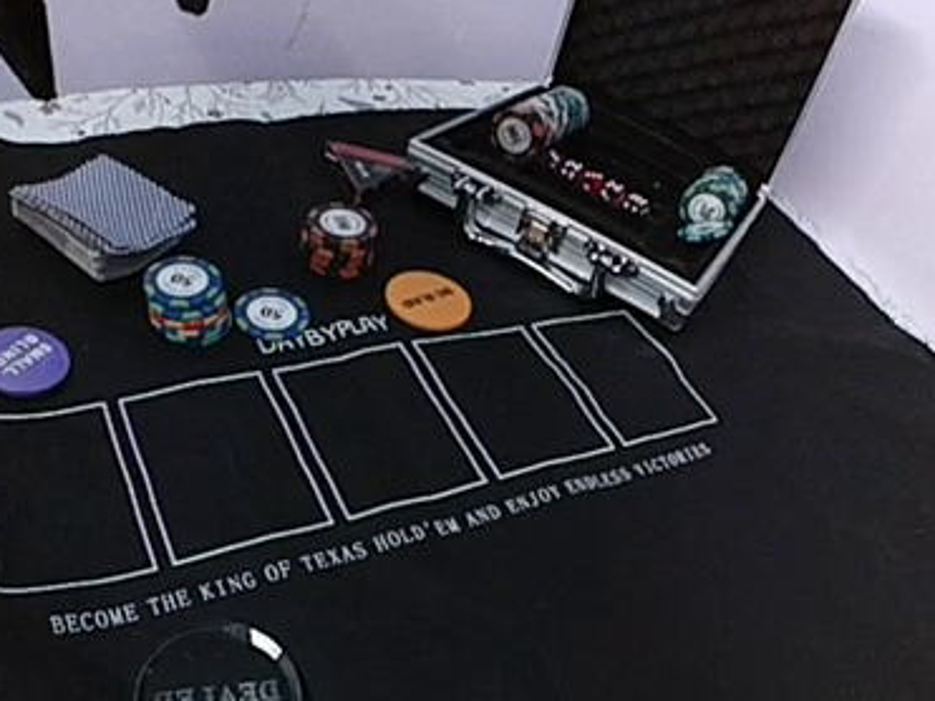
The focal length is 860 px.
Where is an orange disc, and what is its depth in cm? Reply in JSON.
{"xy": [427, 301], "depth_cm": 47.1}
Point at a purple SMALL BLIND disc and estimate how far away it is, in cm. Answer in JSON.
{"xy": [23, 359], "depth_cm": 36.9}
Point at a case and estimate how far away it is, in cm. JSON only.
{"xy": [711, 6], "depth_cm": 55.4}
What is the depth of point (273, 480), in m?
0.367
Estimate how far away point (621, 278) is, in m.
0.495
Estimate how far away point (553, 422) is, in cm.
43.4
